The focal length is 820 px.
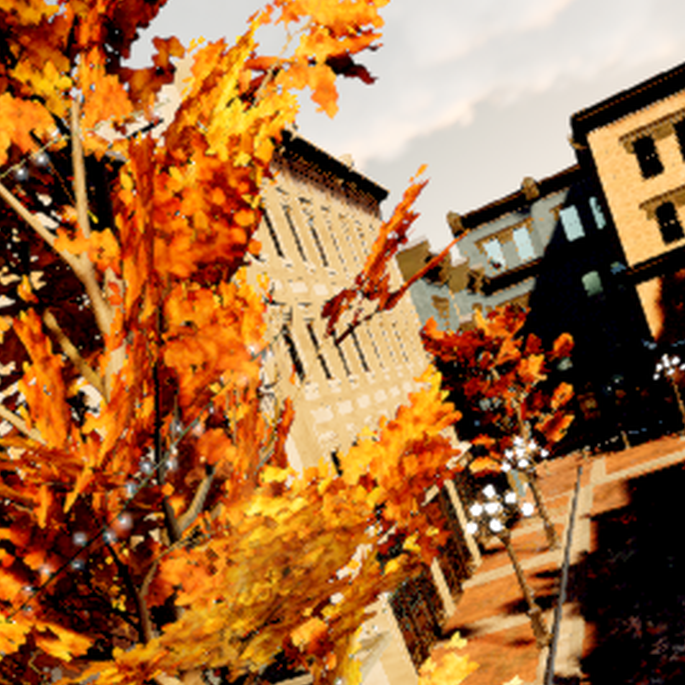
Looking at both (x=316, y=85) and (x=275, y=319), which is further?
(x=275, y=319)

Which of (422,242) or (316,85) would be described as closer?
(316,85)

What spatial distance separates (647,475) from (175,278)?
30030mm

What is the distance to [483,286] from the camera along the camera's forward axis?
50035 millimetres

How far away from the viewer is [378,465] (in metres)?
5.21

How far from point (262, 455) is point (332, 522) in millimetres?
1620

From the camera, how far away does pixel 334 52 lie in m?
7.13

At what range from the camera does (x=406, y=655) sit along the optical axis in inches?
675

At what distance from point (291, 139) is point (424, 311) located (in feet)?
36.7

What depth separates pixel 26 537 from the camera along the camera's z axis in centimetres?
462

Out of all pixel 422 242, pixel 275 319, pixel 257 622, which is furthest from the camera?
pixel 422 242

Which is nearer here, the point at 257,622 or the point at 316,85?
the point at 257,622

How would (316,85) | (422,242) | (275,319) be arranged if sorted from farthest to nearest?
(422,242), (275,319), (316,85)

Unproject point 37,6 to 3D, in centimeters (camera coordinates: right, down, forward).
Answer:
(-183, -196, 579)

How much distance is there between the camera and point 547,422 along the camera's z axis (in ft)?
98.4

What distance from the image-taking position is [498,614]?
2009 centimetres

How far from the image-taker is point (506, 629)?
18.6m

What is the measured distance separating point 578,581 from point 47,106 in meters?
18.1

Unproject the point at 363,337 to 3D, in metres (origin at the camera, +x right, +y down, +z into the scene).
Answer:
(0.68, 0.04, 24.06)

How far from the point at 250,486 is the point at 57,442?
1.33 meters

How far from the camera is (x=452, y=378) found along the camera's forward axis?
29924 mm

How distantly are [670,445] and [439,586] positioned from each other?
18.1 metres

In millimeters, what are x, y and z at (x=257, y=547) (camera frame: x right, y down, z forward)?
(-403, 1008, 3910)
